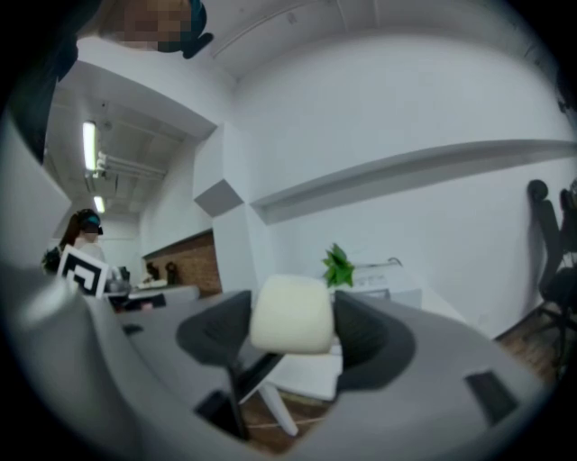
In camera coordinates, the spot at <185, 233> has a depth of 1404 mm.
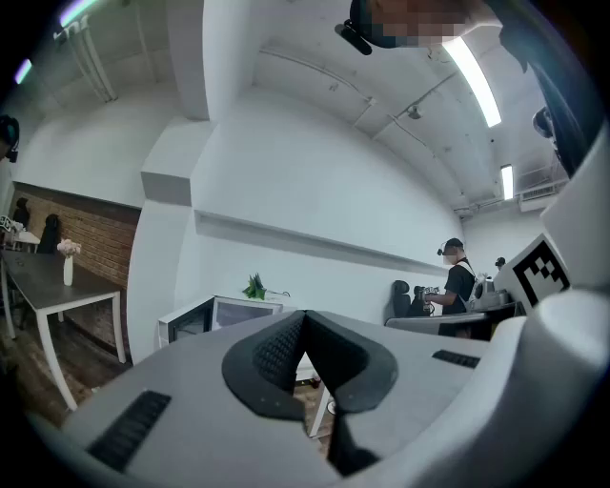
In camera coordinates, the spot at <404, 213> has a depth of 1658 mm.
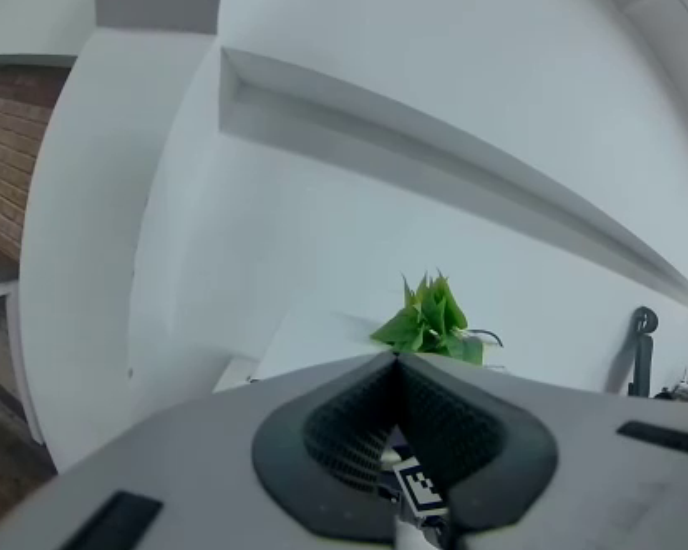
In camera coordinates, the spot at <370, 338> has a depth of 381 mm.
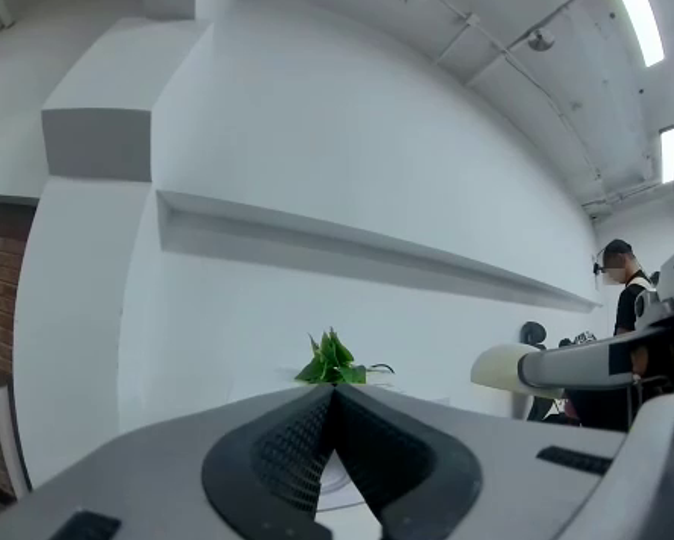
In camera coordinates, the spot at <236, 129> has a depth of 674 mm.
